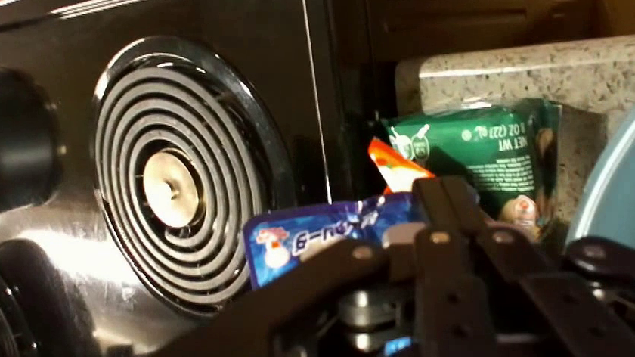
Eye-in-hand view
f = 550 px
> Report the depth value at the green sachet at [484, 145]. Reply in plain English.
0.287 m or so.
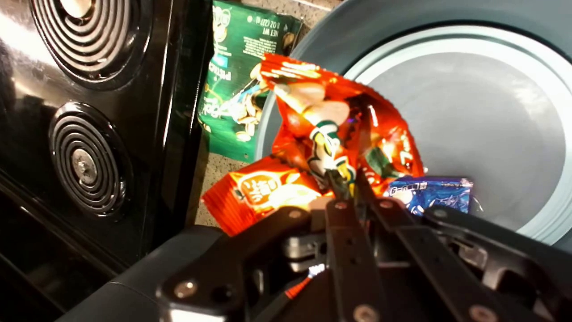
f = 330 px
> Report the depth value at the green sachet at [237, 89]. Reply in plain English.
0.348 m or so.
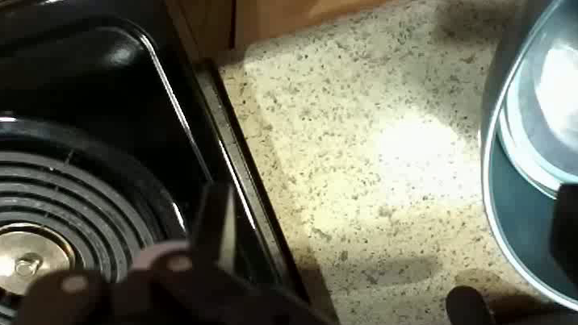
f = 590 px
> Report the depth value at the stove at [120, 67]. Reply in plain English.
0.363 m or so.
